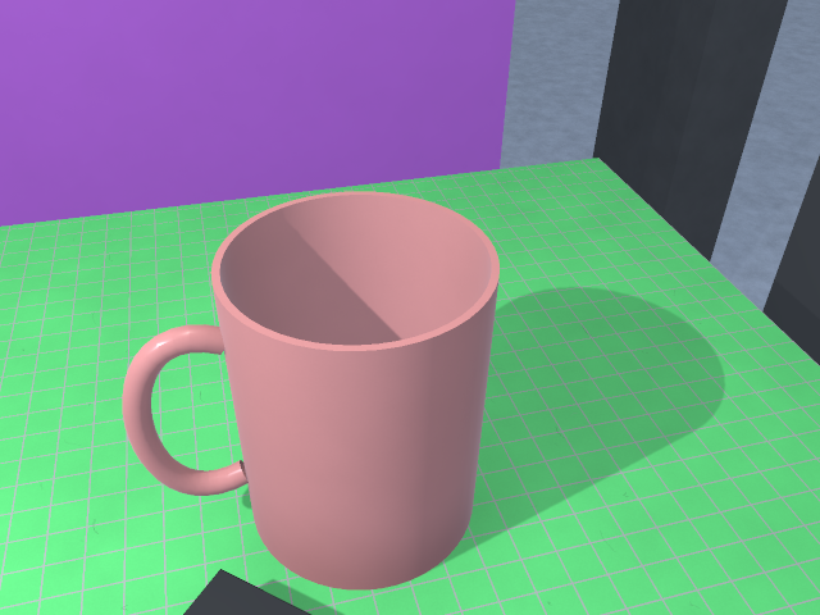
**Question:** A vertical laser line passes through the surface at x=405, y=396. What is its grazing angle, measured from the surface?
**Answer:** 0 deg.

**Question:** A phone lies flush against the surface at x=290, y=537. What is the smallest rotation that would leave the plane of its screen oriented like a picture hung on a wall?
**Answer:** 1 deg.

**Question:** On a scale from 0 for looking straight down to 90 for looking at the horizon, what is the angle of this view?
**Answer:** 53 deg.

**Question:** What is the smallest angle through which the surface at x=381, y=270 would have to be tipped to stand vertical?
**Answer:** 0 deg.

